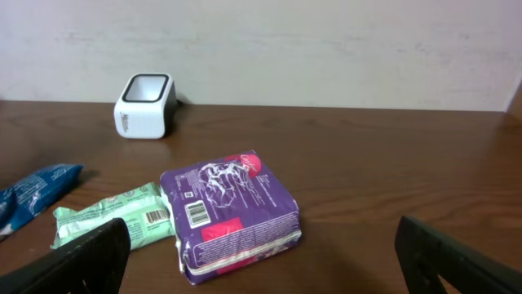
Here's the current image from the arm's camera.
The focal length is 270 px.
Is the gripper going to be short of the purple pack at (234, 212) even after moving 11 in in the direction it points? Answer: no
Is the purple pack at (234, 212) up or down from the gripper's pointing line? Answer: down
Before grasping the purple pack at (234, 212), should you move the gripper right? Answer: no
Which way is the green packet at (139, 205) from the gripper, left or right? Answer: left
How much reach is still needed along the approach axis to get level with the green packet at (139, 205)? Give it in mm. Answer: 160 mm
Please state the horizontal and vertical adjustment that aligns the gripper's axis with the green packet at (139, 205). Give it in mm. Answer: 130 mm left / 106 mm down
